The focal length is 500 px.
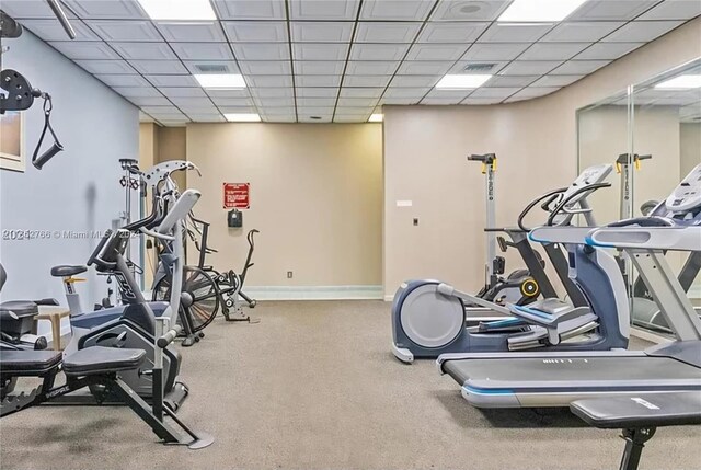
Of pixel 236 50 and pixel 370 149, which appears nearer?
pixel 236 50

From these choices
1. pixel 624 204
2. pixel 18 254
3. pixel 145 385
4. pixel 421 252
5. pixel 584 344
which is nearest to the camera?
pixel 145 385

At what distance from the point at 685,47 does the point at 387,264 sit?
4.41 meters

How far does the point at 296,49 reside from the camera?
5059 millimetres

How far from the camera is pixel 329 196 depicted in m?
8.58

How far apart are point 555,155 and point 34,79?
20.5 feet

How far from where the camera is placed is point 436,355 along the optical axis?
13.4 ft

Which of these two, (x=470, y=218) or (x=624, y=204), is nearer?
(x=624, y=204)

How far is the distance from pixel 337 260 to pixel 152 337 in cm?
566

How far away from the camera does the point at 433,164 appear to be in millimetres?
7539

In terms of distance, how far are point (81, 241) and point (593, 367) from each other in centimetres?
528

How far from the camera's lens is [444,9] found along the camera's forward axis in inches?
165

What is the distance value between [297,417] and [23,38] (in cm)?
420

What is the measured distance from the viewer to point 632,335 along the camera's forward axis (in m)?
5.16

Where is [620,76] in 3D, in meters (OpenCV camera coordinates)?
(2.98, -1.75, 5.49)

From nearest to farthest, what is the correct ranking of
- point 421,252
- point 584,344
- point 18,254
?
point 584,344
point 18,254
point 421,252

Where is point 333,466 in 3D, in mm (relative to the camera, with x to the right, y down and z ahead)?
(-78, 1063, 2287)

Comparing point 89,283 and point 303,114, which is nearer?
point 89,283

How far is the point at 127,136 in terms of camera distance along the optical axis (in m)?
7.05

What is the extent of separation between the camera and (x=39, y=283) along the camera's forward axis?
4738mm

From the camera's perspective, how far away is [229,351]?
4.55 metres

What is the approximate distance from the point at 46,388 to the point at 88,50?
382 cm

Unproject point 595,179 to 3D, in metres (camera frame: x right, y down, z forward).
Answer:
(1.85, -0.42, 3.77)
